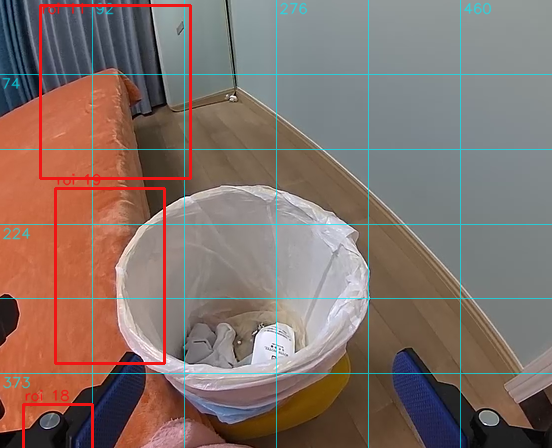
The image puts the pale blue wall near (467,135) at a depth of 67.6cm.
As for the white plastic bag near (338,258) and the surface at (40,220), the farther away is the surface at (40,220).
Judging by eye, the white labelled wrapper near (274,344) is 40.0cm from the camera.
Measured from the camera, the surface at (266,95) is 166.9cm away.
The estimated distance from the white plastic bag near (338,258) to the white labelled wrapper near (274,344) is 15.7cm.
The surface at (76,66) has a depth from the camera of 146.0cm.
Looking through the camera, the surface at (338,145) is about 123.5cm away.
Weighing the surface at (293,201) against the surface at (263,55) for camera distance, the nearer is the surface at (293,201).
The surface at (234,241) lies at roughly 42.4cm from the camera.
